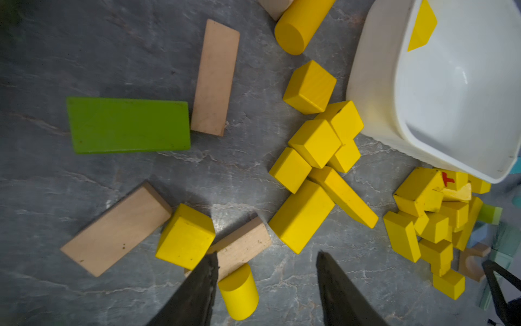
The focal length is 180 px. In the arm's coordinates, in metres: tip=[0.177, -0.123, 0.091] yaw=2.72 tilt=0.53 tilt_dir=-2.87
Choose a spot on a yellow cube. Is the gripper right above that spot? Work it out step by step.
Yellow cube: pixel (185, 237)
Where the gripper would land: (227, 207)
Error right in the picture ≈ -0.036 m
Error up in the picture ≈ -0.004 m
Picture right, in the arm's axes = (cos(yaw), sin(yaw)) = (cos(2.72), sin(2.72)) = (-0.912, 0.409)
Picture up, in the arm's axes = (-sin(yaw), cos(yaw)) = (-0.409, -0.912)
Move = error right × picture right + error up × picture up = -0.036 × (-0.912, 0.409) + (-0.004) × (-0.409, -0.912) = (0.034, -0.011) m
Target = tip + move = (0.177, -0.123) + (0.034, -0.011) = (0.211, -0.134) m
Distance to move = √(0.034² + (-0.011)²) = 0.036 m
Lined up (within 0.02 m)? 0.036 ≥ 0.02, so no
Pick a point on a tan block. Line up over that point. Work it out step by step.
Tan block: pixel (242, 242)
Where the gripper would land: (227, 207)
Error right in the picture ≈ 0.010 m
Error up in the picture ≈ -0.026 m
Picture right, in the arm's axes = (cos(yaw), sin(yaw)) = (cos(2.72), sin(2.72)) = (-0.912, 0.409)
Picture up, in the arm's axes = (-sin(yaw), cos(yaw)) = (-0.409, -0.912)
Move = error right × picture right + error up × picture up = 0.010 × (-0.912, 0.409) + (-0.026) × (-0.409, -0.912) = (0.002, 0.028) m
Target = tip + move = (0.177, -0.123) + (0.002, 0.028) = (0.179, -0.095) m
Distance to move = √(0.002² + 0.028²) = 0.028 m
Lined up before the move (within 0.02 m)? 0.028 ≥ 0.02, so no
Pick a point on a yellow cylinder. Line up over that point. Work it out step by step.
Yellow cylinder: pixel (239, 294)
Where the gripper would land: (227, 207)
Error right in the picture ≈ 0.002 m
Error up in the picture ≈ -0.061 m
Picture right, in the arm's axes = (cos(yaw), sin(yaw)) = (cos(2.72), sin(2.72)) = (-0.912, 0.409)
Picture up, in the arm's axes = (-sin(yaw), cos(yaw)) = (-0.409, -0.912)
Move = error right × picture right + error up × picture up = 0.002 × (-0.912, 0.409) + (-0.061) × (-0.409, -0.912) = (0.023, 0.056) m
Target = tip + move = (0.177, -0.123) + (0.023, 0.056) = (0.200, -0.067) m
Distance to move = √(0.023² + 0.056²) = 0.061 m
Lined up before the move (within 0.02 m)? 0.061 ≥ 0.02, so no
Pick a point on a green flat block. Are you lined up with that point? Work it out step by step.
Green flat block: pixel (128, 125)
Where the gripper would land: (227, 207)
Error right in the picture ≈ -0.063 m
Error up in the picture ≈ 0.067 m
Picture right, in the arm's axes = (cos(yaw), sin(yaw)) = (cos(2.72), sin(2.72)) = (-0.912, 0.409)
Picture up, in the arm's axes = (-sin(yaw), cos(yaw)) = (-0.409, -0.912)
Move = error right × picture right + error up × picture up = -0.063 × (-0.912, 0.409) + 0.067 × (-0.409, -0.912) = (0.030, -0.087) m
Target = tip + move = (0.177, -0.123) + (0.030, -0.087) = (0.207, -0.210) m
Distance to move = √(0.030² + (-0.087)²) = 0.092 m
Lined up (within 0.02 m)? 0.092 ≥ 0.02, so no
